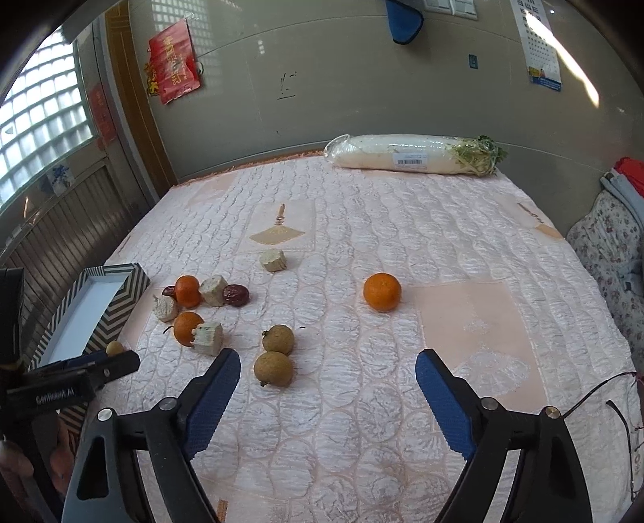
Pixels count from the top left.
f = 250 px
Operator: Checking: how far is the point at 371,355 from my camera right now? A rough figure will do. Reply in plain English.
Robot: The point at 371,355 has a depth from the camera of 18 cm.
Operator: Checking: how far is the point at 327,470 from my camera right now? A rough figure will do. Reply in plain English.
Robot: The point at 327,470 has a depth from the camera of 13 cm.
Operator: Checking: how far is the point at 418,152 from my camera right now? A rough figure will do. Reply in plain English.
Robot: The point at 418,152 has a depth from the camera of 35 cm.
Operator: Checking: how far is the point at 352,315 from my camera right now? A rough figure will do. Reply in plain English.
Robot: The point at 352,315 has a depth from the camera of 21 cm.
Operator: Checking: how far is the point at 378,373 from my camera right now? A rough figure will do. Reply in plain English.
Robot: The point at 378,373 has a depth from the camera of 17 cm.
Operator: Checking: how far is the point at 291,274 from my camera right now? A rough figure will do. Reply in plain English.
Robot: The point at 291,274 has a depth from the camera of 26 cm.
